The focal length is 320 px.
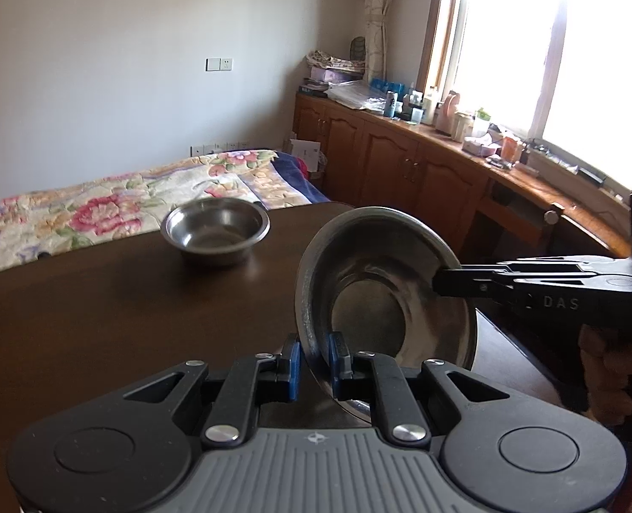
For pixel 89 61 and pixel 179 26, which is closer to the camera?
pixel 89 61

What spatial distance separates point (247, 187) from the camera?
1156 mm

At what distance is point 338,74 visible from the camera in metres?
1.85

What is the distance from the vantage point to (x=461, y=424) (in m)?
0.06

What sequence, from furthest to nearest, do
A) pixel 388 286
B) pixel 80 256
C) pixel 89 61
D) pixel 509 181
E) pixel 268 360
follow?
pixel 89 61, pixel 509 181, pixel 80 256, pixel 388 286, pixel 268 360

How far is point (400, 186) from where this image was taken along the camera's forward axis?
1.50m

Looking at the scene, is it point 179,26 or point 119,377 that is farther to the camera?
point 179,26

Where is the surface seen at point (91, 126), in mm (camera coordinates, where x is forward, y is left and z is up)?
(1450, 1349, 802)

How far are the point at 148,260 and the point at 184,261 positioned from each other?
4.9cm

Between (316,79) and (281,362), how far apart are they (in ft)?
7.15

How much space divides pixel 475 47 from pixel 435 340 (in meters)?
1.91

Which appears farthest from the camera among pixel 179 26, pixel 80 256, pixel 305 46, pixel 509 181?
pixel 305 46

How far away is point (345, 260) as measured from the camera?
0.20 meters

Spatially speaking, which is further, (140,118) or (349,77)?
(349,77)

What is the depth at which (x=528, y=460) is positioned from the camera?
0.140 feet

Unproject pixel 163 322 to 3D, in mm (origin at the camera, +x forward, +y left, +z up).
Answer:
(278, 148, -63)

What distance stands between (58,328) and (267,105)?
2.11 meters

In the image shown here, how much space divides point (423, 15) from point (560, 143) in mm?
1088

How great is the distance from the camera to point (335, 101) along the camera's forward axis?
179.3cm

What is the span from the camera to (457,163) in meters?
1.20

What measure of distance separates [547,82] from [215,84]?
1911 millimetres

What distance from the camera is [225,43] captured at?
1612mm

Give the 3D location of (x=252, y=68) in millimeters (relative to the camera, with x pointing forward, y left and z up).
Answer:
(1810, 416, 1242)
